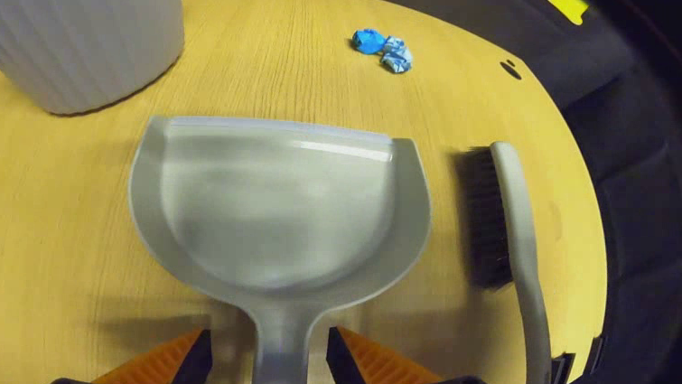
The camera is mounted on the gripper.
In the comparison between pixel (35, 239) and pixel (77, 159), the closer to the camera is pixel (35, 239).
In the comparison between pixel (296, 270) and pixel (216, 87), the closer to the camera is pixel (296, 270).
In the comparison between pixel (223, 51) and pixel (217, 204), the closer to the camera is pixel (217, 204).
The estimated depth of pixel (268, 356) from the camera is 112 mm.
